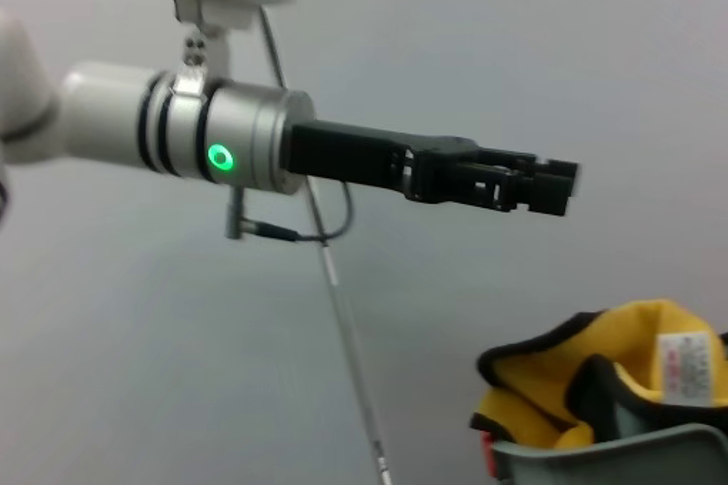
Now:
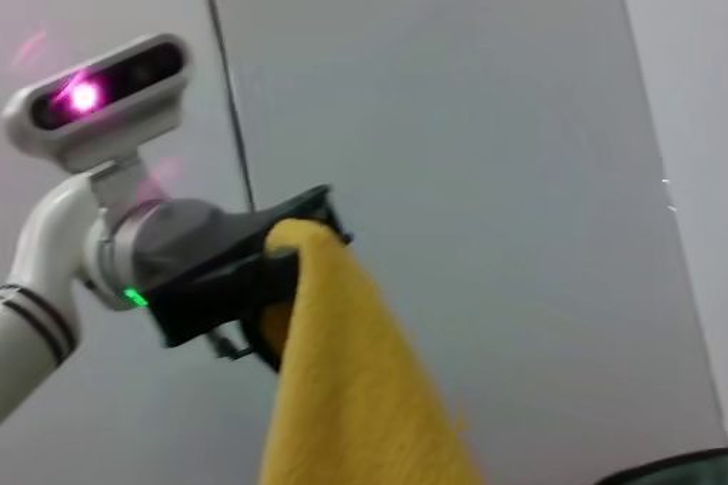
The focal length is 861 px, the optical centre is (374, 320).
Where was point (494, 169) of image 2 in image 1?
[550, 8]
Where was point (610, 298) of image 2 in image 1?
[687, 149]
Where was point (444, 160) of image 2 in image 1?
[492, 2]
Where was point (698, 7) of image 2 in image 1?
out of view
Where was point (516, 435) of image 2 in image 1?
[586, 308]
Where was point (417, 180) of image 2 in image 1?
[462, 27]
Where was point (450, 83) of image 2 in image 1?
out of view
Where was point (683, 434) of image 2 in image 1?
out of view
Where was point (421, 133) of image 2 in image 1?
out of view
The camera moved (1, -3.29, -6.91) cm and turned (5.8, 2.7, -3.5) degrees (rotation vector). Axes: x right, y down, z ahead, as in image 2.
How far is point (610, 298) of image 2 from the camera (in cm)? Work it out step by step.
In image 1: (687, 149)
Lens distortion: small
With the camera's turn undone = (687, 149) rotated by (-5.8, -2.7, 3.5) degrees = (645, 258)
Parallax in y = 258 - 298 = -40 px
Pixels from centre = 258 - 320 = -62 px
Depth = (focal length * move down - pixels from centre * move ahead) / parallax = (861 * (-3.29) - (-62) * (-6.91)) / (-40) = (-2832.69 - 428.42) / (-40) = -3261.11 / (-40) = 81.5 cm
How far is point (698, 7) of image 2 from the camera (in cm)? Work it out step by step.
In image 1: out of view, so can't triangulate
Depth by eye: about 77.5 cm
